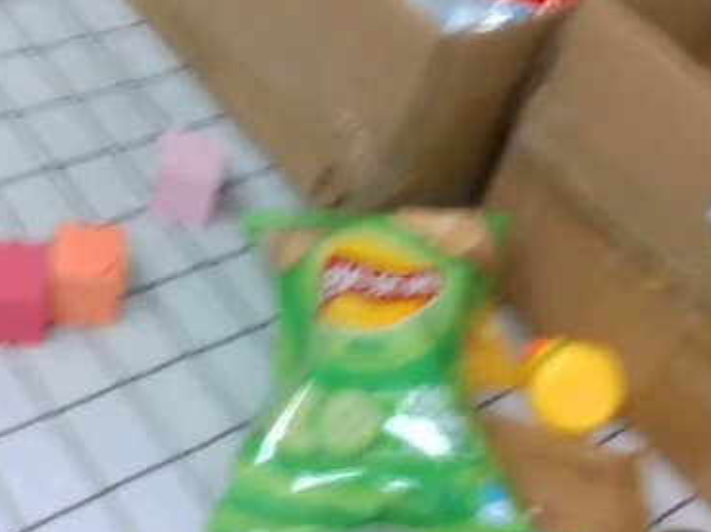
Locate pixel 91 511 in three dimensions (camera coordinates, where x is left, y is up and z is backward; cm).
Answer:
(11.5, -10.7, -50.1)

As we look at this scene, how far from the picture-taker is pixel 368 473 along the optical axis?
1.659ft

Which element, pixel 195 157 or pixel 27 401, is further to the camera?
pixel 195 157

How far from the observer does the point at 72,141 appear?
653 millimetres

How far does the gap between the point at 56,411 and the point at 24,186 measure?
148mm

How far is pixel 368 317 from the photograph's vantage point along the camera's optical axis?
513mm

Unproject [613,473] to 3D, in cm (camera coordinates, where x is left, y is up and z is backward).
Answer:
(-12.6, -10.2, -58.6)

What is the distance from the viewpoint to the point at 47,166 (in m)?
0.64

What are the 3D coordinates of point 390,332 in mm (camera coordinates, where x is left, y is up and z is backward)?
(-15, -29, -509)

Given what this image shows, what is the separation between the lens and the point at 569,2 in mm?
602

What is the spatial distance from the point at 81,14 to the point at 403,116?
10.18 inches

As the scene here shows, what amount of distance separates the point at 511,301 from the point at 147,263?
0.657 feet

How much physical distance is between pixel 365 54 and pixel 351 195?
0.270ft

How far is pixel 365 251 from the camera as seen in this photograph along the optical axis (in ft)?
1.78

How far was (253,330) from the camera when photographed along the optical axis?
0.60 m

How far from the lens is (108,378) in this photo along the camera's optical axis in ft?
1.81

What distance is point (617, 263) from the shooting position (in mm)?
584

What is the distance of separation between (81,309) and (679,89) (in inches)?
11.47

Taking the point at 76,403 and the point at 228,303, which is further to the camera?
the point at 228,303

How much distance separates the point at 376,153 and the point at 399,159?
0.01 meters
